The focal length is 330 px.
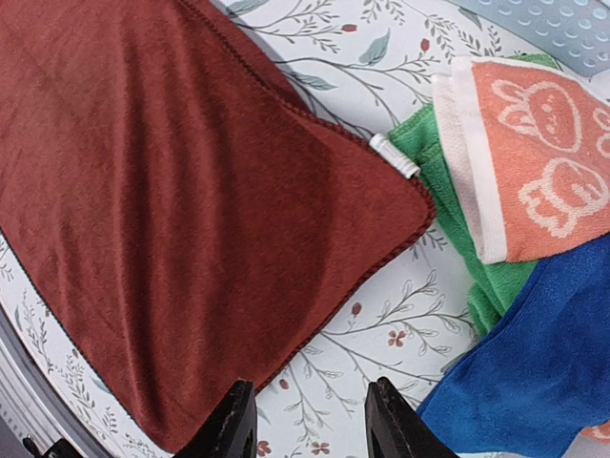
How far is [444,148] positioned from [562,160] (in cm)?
6.7

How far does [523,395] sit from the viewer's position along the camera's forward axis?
0.470ft

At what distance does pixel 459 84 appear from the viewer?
16.4cm

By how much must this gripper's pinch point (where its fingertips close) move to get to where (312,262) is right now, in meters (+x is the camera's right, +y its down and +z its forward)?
(0.002, -0.031, 0.096)

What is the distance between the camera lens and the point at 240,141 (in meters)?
0.190

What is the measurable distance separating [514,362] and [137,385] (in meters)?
0.248

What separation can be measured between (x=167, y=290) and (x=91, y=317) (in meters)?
0.081

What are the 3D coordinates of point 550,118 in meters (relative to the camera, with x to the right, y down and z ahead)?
(0.146, -0.065, 0.149)

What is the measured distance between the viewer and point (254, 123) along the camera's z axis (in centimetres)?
18.9

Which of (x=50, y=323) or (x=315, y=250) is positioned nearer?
(x=315, y=250)

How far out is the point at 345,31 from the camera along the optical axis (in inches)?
7.19

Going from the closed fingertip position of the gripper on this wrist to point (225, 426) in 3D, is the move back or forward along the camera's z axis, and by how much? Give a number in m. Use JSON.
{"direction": "back", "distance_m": 0.026}

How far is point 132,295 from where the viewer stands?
0.646ft

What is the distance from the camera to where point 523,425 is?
160mm

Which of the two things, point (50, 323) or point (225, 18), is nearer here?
point (225, 18)

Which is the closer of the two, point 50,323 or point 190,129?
point 190,129

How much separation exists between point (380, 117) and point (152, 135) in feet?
0.484

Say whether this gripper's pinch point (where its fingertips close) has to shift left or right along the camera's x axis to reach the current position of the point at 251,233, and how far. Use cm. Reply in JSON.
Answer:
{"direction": "left", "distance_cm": 3.4}

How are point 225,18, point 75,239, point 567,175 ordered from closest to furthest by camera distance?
point 567,175
point 225,18
point 75,239

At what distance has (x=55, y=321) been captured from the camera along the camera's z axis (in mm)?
215

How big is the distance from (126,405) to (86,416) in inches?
2.59

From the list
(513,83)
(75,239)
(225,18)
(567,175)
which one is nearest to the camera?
(567,175)

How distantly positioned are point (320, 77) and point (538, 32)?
0.155m

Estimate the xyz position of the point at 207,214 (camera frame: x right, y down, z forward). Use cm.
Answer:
(-6.1, -0.8, 19.3)

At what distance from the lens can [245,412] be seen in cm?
8.3

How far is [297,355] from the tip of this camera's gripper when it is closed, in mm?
107

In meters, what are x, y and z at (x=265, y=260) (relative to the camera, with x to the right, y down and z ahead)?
(-0.025, 0.020, 0.192)
